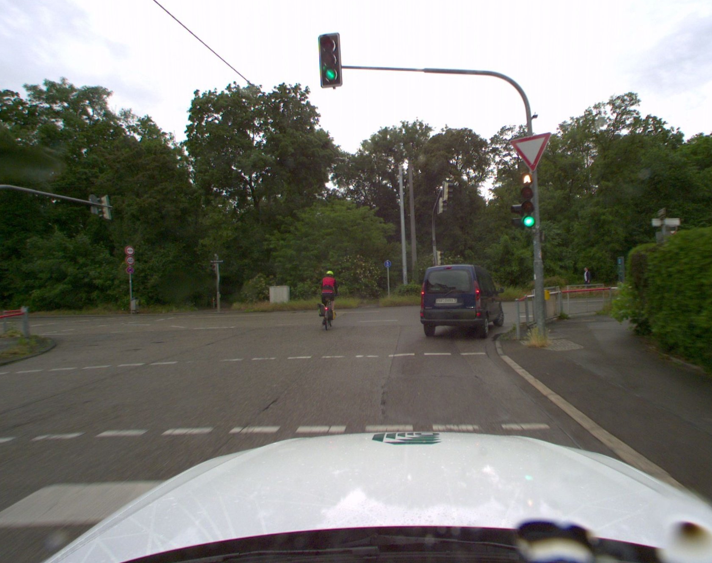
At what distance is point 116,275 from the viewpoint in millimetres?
32909

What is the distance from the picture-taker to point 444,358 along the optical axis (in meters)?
7.39

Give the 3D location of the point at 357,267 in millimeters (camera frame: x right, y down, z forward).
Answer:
(328, -1063, 30840)

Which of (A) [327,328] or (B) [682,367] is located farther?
(A) [327,328]

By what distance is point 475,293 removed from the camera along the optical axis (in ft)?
31.0

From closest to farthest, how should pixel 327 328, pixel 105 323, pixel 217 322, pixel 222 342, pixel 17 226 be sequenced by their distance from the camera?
pixel 222 342 < pixel 327 328 < pixel 217 322 < pixel 105 323 < pixel 17 226

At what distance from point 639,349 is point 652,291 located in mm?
1070

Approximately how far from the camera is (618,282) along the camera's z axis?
26.1ft

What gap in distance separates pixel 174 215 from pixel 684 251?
3594cm

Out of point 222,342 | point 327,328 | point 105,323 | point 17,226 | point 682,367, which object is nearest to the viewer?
point 682,367

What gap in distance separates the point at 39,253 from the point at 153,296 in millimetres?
8434

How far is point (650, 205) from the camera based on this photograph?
106ft

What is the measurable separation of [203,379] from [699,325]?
733 cm

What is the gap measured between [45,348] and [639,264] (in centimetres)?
1482

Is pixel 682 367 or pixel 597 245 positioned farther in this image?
pixel 597 245

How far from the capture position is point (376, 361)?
24.4ft

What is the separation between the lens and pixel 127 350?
37.1ft

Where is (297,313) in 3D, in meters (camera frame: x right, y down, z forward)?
(-2.69, 1.50, 20.19)

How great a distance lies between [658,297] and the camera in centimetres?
598

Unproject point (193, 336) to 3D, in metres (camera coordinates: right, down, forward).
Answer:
(-4.83, 1.65, 13.12)

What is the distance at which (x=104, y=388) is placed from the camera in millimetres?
6716

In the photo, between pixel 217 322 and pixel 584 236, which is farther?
pixel 584 236

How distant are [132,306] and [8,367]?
1919cm
